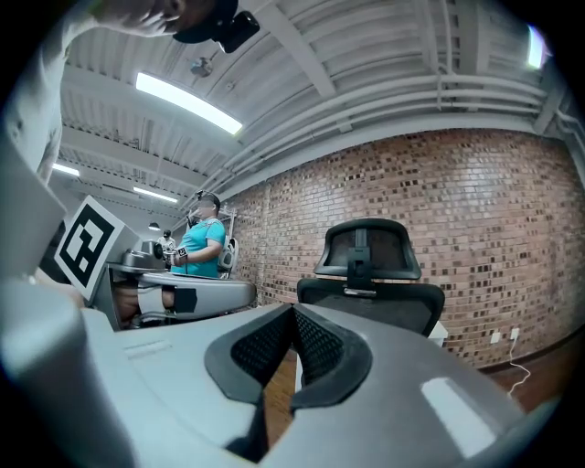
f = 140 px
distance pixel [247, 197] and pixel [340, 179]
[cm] 170.2 centimetres
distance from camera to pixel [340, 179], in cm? 140.3 centimetres
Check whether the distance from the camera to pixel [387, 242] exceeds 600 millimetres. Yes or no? no
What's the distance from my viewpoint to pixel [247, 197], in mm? 2420 millimetres
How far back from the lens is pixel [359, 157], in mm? 1309 millimetres
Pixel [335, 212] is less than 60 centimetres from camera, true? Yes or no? no
